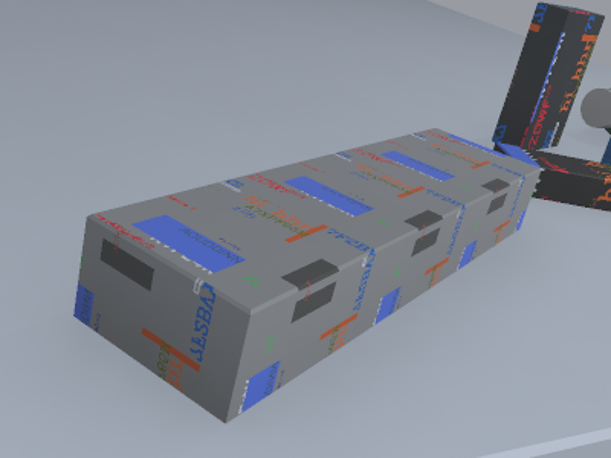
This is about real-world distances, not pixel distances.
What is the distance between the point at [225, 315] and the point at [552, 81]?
About 36.0 centimeters
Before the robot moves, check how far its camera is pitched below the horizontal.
About 24°
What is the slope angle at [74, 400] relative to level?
About 0°
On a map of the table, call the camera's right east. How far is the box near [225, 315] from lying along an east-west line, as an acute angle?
About 55°
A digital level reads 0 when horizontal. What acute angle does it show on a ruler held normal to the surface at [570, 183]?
About 0°
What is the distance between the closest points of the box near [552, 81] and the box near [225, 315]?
About 13.7 centimeters
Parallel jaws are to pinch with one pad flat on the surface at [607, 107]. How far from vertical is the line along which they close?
About 90°
